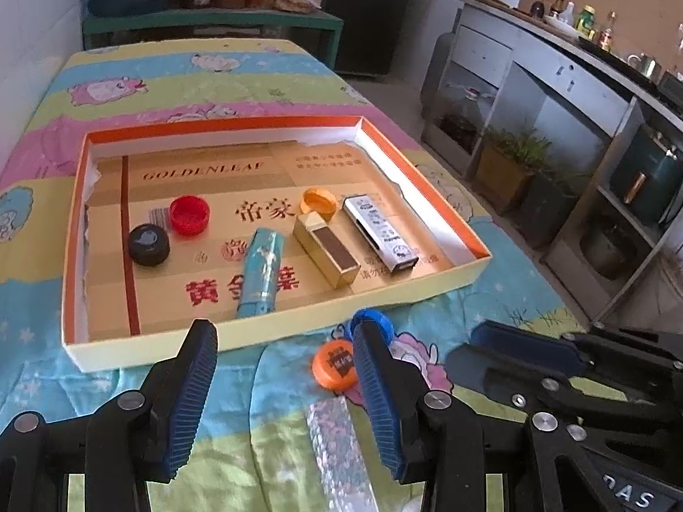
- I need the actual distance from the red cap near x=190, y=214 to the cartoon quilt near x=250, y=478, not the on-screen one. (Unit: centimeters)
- 19.2 cm.
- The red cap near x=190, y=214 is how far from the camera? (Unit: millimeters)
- 277 mm.
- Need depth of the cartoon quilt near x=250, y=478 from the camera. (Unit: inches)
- 6.2 in.
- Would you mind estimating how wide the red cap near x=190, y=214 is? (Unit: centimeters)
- 3.0 cm.
